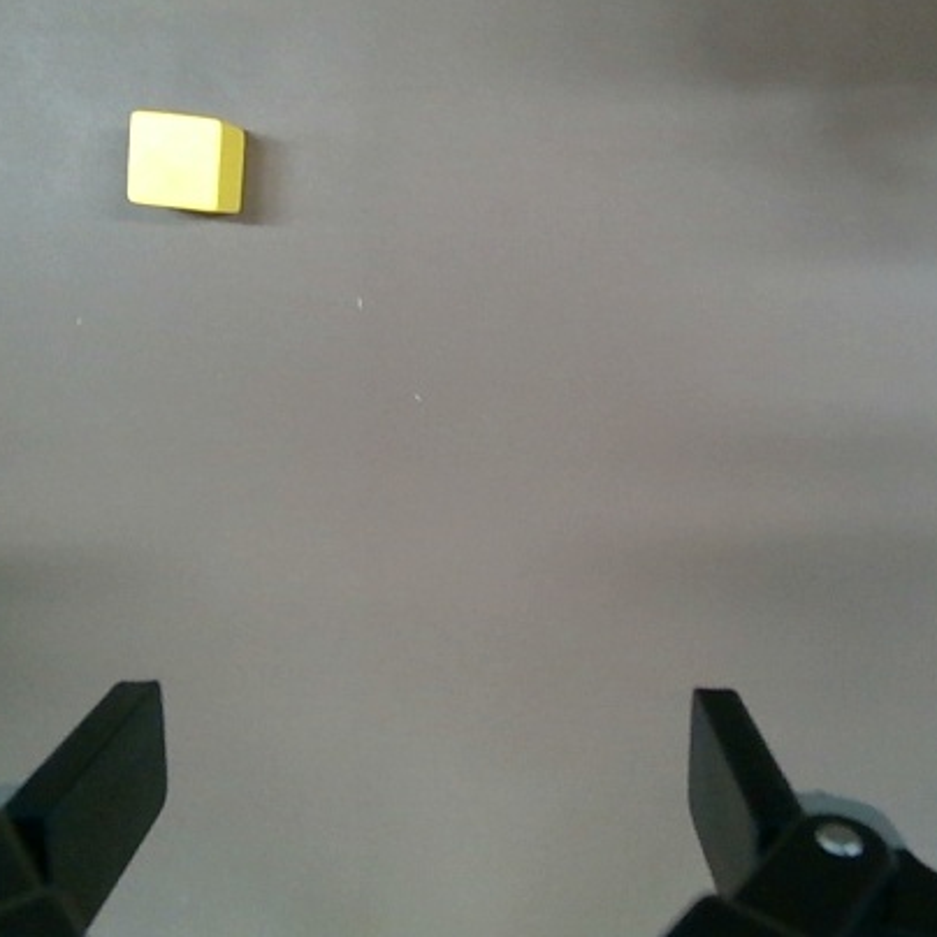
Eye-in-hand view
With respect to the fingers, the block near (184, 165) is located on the left.
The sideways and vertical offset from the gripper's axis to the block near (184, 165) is 154 mm left and 139 mm up.
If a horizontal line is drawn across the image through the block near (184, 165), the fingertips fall below it.
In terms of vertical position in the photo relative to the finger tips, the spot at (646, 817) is further down.
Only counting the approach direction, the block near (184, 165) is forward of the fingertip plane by 339 mm.
